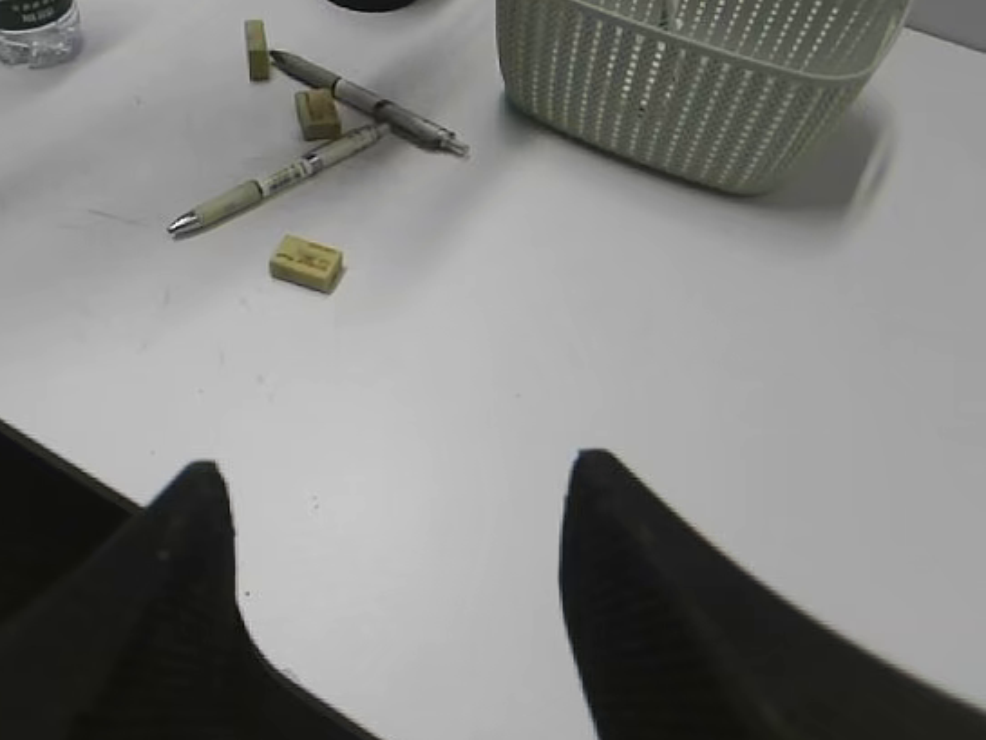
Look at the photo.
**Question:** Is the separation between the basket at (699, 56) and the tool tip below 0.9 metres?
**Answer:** Yes

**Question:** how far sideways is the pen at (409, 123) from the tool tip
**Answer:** 0.5 inches to the right

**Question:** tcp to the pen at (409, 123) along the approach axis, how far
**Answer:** About 16.6 inches

